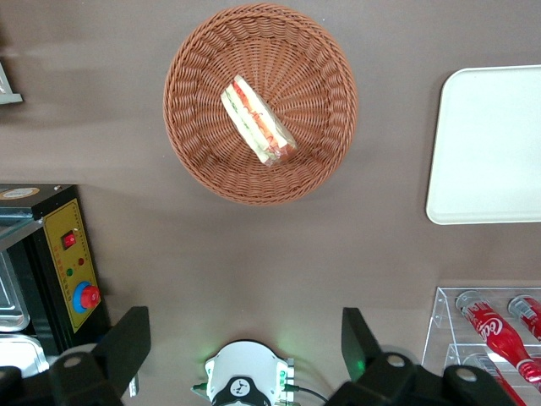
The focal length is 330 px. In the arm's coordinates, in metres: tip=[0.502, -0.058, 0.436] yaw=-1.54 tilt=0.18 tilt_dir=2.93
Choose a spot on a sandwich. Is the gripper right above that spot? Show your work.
Sandwich: pixel (257, 120)
Where the gripper would land: (275, 152)
Offset right in the picture ≈ -0.022 m
Offset up in the picture ≈ 0.064 m
Picture right, in the arm's axes = (cos(yaw), sin(yaw)) = (cos(-1.54), sin(-1.54)) = (0.031, -1.000)
Picture up, in the arm's axes = (-sin(yaw), cos(yaw)) = (1.000, 0.031)
Move = offset right × picture right + offset up × picture up = -0.022 × (0.031, -1.000) + 0.064 × (1.000, 0.031) = (0.063, 0.024) m
New position = tip + move = (0.502, -0.058) + (0.063, 0.024) = (0.565, -0.034) m
Distance to move = √(0.063² + 0.024²) = 0.067 m
Lined up (within 0.02 m)? 0.067 ≥ 0.02, so no
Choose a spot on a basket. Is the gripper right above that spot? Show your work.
Basket: pixel (204, 145)
Where the gripper would land: (275, 152)
Offset right in the picture ≈ -0.121 m
Offset up in the picture ≈ 0.016 m
Picture right, in the arm's axes = (cos(yaw), sin(yaw)) = (cos(-1.54), sin(-1.54)) = (0.031, -1.000)
Picture up, in the arm's axes = (-sin(yaw), cos(yaw)) = (1.000, 0.031)
Move = offset right × picture right + offset up × picture up = -0.121 × (0.031, -1.000) + 0.016 × (1.000, 0.031) = (0.012, 0.121) m
New position = tip + move = (0.502, -0.058) + (0.012, 0.121) = (0.514, 0.063) m
Distance to move = √(0.012² + 0.121²) = 0.122 m
Lined up (within 0.02 m)? 0.122 ≥ 0.02, so no
